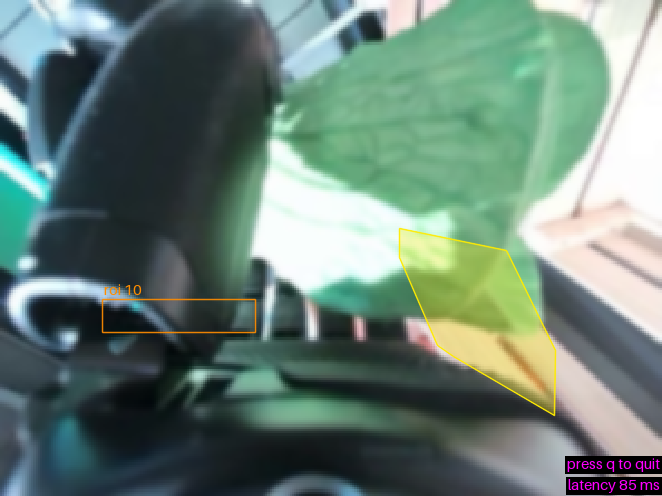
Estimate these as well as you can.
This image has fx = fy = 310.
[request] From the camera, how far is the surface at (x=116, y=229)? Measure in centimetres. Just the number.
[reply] 5.1
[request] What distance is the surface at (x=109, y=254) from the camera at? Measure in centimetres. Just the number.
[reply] 5.0
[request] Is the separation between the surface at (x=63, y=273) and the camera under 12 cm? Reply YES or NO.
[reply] YES
